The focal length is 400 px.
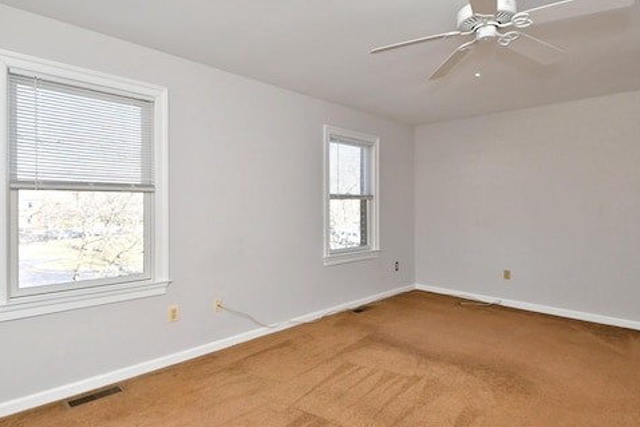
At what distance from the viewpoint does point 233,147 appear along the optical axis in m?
3.48

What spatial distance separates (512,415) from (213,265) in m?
2.39

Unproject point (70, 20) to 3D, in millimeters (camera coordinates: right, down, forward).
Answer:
(-1568, -1215, 2508)

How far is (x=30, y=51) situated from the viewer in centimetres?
243

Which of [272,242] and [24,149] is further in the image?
[272,242]

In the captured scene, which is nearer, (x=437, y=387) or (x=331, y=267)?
(x=437, y=387)

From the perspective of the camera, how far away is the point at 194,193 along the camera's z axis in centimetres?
322

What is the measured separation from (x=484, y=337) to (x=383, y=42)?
2.75 metres

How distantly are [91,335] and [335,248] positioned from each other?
101 inches

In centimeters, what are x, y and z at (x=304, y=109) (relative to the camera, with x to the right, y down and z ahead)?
(-16, -109, 410)

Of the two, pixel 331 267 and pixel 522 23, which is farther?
pixel 331 267

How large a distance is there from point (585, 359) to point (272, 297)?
8.86 feet

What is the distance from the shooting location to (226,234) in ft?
11.3

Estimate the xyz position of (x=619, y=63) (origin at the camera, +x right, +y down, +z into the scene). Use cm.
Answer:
(241, -121, 307)

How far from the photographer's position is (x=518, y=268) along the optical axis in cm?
467

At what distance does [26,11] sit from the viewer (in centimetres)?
240

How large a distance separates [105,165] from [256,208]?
51.2 inches

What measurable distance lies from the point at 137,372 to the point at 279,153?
85.4 inches

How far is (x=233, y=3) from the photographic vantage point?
2240 millimetres

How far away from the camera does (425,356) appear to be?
3229 mm

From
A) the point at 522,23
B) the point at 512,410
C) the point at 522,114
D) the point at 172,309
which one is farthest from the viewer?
the point at 522,114

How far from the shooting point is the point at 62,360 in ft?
8.54

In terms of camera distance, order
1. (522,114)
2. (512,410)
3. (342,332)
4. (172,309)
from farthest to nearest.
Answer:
1. (522,114)
2. (342,332)
3. (172,309)
4. (512,410)
